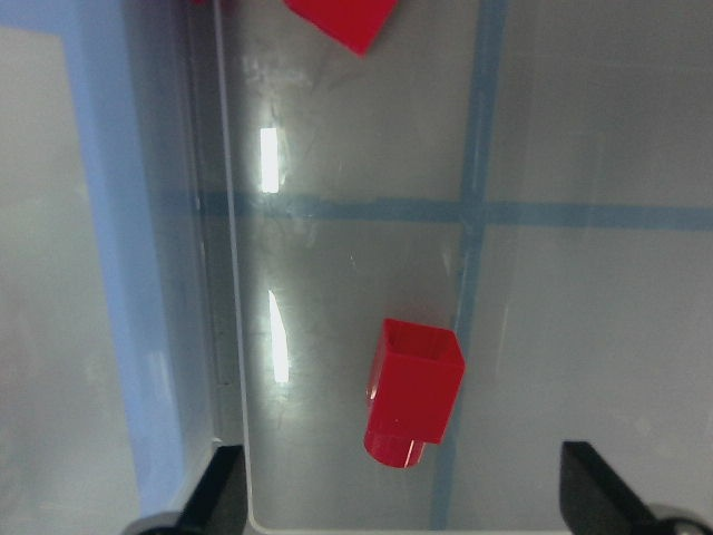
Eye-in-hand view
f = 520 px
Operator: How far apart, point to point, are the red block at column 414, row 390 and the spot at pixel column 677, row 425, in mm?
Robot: 146 mm
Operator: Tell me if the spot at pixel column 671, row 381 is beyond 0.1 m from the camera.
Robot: Yes
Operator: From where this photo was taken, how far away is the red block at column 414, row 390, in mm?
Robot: 196 mm
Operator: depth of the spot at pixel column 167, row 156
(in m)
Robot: 0.183 m
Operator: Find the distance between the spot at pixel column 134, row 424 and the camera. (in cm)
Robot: 17.4 cm
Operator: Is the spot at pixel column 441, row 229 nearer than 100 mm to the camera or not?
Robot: No
